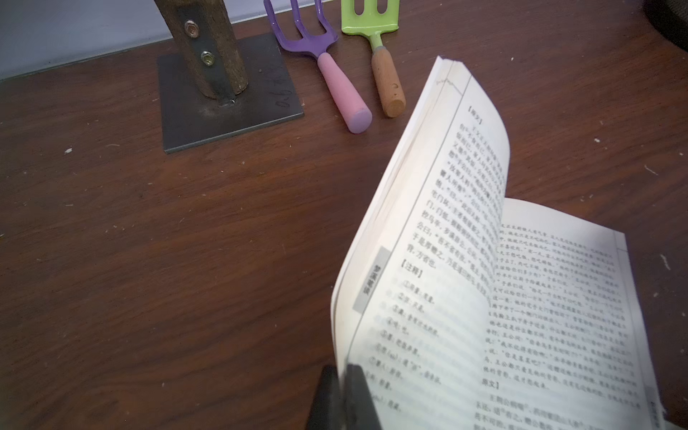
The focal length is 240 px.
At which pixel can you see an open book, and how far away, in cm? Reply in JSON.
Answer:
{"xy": [539, 297], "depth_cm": 17.9}

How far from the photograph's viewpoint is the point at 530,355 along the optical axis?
0.543ft

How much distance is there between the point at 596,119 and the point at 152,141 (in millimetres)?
463

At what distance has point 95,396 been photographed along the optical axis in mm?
165

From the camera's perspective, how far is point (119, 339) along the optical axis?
178mm

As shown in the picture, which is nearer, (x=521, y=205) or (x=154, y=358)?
(x=154, y=358)

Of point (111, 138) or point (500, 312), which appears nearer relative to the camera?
point (500, 312)

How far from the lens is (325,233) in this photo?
206mm

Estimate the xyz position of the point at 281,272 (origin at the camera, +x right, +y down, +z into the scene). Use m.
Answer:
(-0.050, 0.034, 0.193)

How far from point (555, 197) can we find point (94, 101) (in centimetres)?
49.4

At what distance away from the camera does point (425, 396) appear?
0.105m

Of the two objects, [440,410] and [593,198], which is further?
[593,198]

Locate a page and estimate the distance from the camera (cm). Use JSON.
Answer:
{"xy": [428, 261], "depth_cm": 11.5}

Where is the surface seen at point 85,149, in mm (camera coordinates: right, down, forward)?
(-269, -76, 251)

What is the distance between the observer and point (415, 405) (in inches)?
3.96

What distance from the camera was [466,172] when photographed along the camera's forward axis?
13.6 centimetres

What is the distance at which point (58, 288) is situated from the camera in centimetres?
19.4

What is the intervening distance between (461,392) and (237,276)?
16.7 centimetres

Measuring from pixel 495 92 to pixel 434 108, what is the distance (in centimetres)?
19.8
